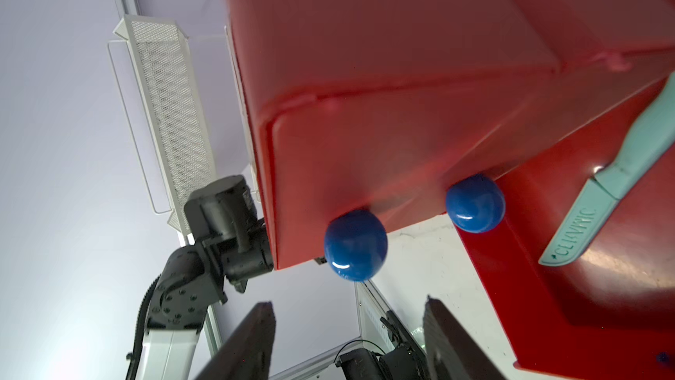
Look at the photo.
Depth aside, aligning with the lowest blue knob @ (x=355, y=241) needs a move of 0.2 inches right and 0.3 inches up.
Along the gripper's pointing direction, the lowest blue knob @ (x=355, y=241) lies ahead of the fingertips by 1.1 inches.
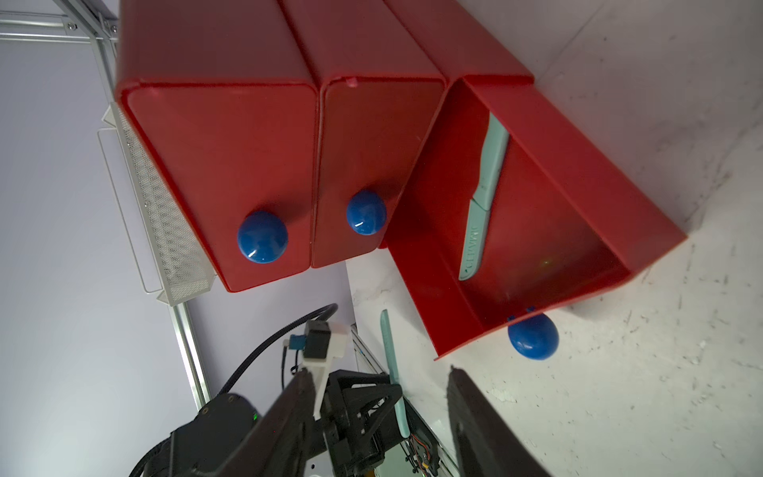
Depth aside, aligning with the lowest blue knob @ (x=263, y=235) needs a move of 2.8 inches left and 0.5 inches up.
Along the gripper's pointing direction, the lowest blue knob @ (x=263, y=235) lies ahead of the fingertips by 3.3 inches.
